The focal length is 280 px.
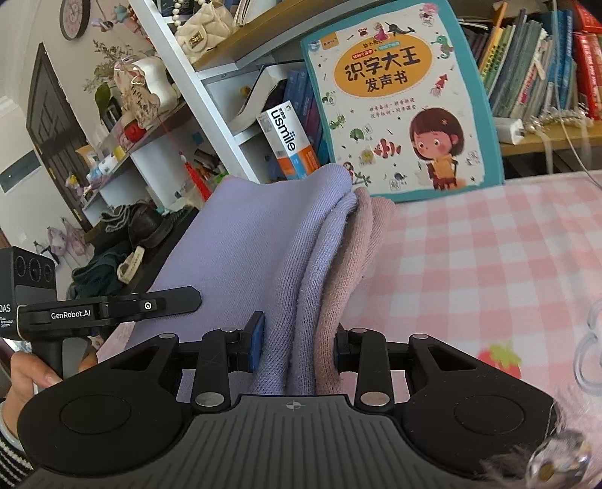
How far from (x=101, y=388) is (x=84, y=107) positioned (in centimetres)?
161.9

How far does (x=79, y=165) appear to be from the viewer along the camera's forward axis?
1.42 m

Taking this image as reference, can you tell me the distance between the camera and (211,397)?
0.06m

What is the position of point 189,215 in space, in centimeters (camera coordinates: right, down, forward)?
(-25.2, -8.7, 66.0)

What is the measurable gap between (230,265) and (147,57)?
0.55 m

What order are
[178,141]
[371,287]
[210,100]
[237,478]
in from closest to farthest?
[237,478] < [371,287] < [210,100] < [178,141]

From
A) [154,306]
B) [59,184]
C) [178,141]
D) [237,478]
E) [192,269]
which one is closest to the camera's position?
[237,478]

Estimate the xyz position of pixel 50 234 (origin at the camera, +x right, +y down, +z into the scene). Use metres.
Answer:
(-2.108, -0.139, 1.799)

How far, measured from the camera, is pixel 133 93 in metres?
0.47

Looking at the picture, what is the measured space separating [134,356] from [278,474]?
5.8 centimetres

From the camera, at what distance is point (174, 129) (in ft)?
2.72

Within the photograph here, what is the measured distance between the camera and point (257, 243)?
0.576 feet

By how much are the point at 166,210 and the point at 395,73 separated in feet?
2.23

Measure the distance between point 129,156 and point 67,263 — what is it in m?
1.94

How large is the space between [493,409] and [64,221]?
2.82 meters

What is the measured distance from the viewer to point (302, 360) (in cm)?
11.0

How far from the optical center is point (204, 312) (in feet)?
0.54

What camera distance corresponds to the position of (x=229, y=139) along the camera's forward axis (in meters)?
0.46

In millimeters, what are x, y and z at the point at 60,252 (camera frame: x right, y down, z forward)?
(-2007, 19, 1841)

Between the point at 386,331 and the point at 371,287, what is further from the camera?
the point at 371,287

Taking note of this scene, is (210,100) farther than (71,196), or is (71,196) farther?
(71,196)

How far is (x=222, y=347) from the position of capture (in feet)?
0.27
